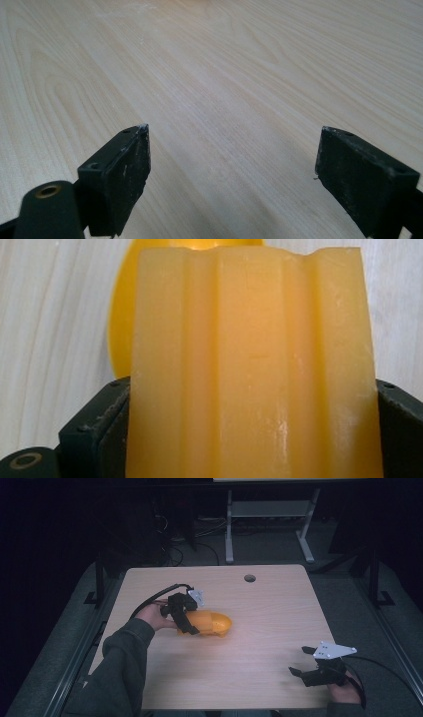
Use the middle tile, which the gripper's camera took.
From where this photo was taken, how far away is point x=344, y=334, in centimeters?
8.0 cm.

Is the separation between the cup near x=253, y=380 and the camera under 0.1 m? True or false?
True

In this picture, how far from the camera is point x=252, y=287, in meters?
It's roughly 0.083 m from the lens.

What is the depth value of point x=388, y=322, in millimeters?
Around 201 mm.

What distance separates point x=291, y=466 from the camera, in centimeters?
7.4 cm or so.

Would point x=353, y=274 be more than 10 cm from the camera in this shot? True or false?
False

